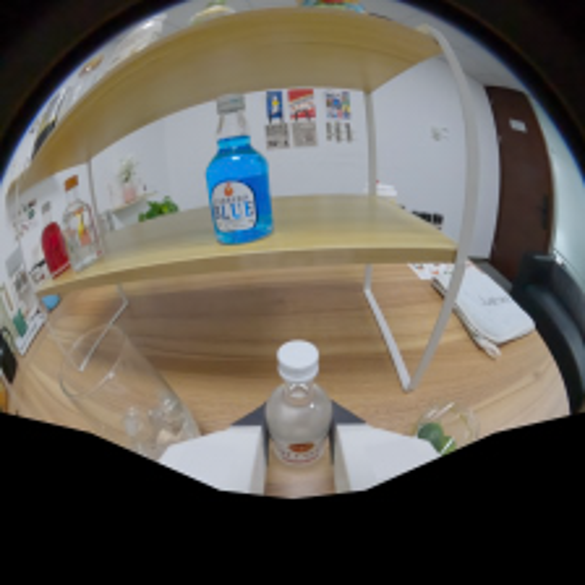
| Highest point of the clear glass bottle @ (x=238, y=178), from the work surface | 0.248 metres |
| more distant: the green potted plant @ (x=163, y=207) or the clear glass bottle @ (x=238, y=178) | the green potted plant |
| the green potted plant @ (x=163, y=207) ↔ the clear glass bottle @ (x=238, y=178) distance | 1.382 metres |
